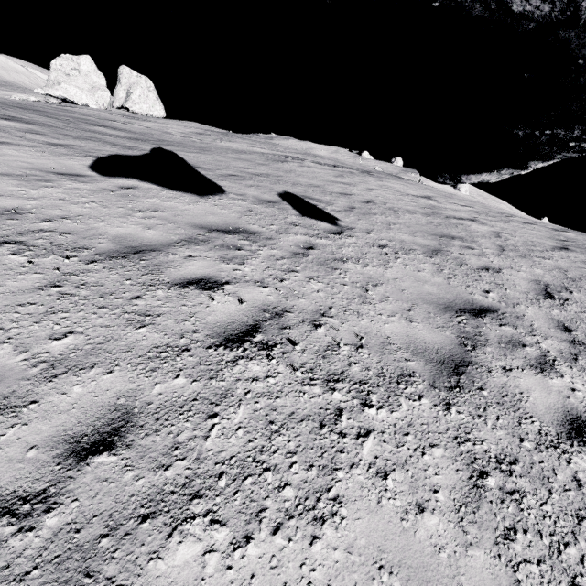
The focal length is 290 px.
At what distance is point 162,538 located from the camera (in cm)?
147

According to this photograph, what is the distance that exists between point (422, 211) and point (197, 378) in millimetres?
10377

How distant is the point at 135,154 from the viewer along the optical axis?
938 centimetres

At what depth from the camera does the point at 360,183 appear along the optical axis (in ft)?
42.9

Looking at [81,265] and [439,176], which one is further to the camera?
[81,265]

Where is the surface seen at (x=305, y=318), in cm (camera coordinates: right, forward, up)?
(14, 337, -29)

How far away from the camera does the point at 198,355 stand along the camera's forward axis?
101 inches

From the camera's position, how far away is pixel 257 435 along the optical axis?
6.68ft

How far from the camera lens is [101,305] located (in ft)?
9.46

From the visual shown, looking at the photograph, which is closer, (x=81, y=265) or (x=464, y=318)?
(x=81, y=265)

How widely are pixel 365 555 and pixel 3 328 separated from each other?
311 centimetres

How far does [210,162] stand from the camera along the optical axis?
11.1 metres

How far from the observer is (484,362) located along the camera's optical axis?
3.28m

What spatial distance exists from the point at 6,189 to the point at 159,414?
5432mm

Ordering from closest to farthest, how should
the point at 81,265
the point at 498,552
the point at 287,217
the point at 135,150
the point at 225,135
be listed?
the point at 498,552
the point at 81,265
the point at 287,217
the point at 135,150
the point at 225,135

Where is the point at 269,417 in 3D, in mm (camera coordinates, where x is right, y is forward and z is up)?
(-173, 2176, -921)

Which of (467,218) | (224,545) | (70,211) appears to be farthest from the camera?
(467,218)

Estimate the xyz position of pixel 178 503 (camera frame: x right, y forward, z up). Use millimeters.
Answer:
(-633, 1614, -1158)

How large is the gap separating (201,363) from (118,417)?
0.71m

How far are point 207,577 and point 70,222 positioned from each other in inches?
187

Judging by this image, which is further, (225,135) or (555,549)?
(225,135)

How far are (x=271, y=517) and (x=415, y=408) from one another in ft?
4.85

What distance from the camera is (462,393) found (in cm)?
278
